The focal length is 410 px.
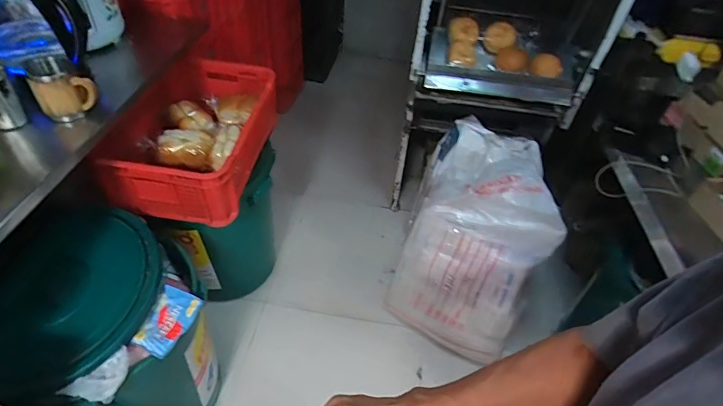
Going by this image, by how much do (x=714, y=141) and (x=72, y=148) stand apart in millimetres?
1517

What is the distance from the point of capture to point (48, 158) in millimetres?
866

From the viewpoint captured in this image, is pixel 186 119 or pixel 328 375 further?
pixel 328 375

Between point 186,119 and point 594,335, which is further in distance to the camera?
point 186,119

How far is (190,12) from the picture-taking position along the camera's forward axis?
1.245m

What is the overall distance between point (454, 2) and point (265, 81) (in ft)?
2.176

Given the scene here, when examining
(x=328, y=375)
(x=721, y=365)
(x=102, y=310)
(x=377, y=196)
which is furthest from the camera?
(x=377, y=196)

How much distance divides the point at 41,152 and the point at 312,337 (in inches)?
37.36

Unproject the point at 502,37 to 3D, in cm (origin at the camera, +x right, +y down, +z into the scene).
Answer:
(41.4, -48.8, 121.7)

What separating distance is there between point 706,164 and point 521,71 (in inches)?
20.58

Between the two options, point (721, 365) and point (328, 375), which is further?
point (328, 375)

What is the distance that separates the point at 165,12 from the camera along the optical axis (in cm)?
118.0

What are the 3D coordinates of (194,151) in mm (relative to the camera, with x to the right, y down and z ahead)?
(-457, -142, 1131)

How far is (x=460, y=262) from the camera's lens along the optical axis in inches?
48.60

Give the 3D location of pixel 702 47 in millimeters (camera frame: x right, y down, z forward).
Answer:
(899, -411, 1090)

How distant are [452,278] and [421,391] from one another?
34.88 inches

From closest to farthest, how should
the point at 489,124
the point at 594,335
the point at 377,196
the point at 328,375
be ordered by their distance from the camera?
the point at 594,335 < the point at 328,375 < the point at 489,124 < the point at 377,196

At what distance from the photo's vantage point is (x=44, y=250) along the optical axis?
3.155 feet

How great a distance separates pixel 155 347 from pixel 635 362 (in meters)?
0.846

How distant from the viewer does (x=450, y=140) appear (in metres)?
1.424

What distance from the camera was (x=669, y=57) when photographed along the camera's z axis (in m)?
1.169

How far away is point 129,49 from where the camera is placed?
1109mm

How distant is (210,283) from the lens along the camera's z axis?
1376 mm
